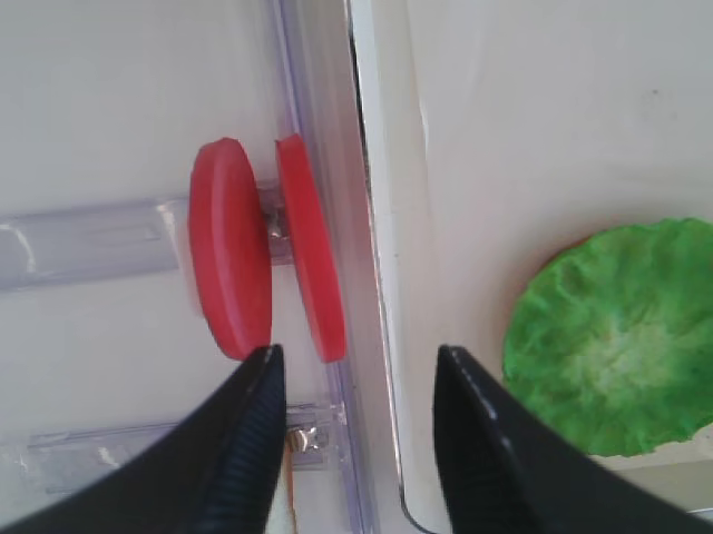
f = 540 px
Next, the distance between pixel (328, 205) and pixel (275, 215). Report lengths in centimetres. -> ~2.3 centimetres.
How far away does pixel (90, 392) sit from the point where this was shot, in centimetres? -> ~27.0 centimetres.
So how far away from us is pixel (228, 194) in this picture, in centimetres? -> ~17.3 centimetres.
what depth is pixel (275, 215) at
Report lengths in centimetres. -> ~23.6 centimetres.
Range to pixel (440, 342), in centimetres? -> ~26.4 centimetres.
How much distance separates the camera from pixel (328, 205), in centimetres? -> ~23.9 centimetres.
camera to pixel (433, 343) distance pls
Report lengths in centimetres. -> ~26.4 centimetres.
